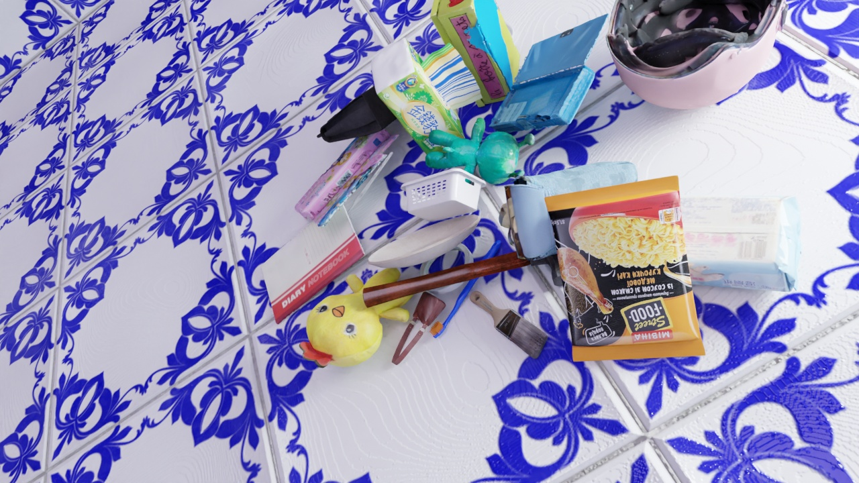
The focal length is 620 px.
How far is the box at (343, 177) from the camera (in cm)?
115.7
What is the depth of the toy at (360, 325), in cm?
96.7
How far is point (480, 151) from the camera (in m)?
0.990
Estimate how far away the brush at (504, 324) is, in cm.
88.4
